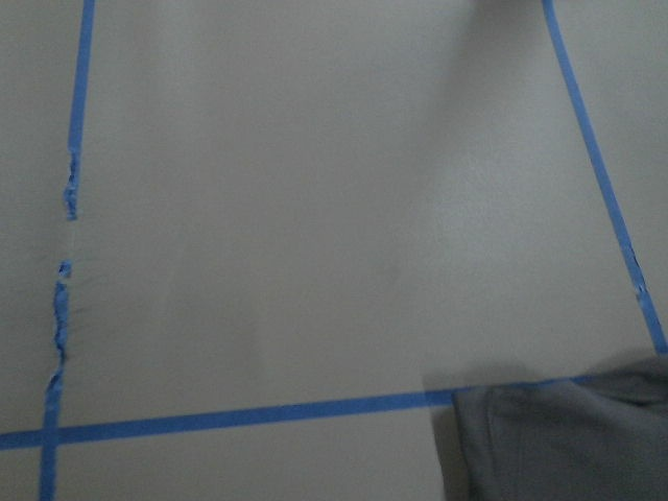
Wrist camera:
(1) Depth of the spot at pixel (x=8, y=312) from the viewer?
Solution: 31.6 cm
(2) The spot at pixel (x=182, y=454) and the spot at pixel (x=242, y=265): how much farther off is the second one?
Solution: 4.5 cm
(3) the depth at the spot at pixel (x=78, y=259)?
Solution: 33.1 cm
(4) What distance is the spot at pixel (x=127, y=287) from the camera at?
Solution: 32.6 cm
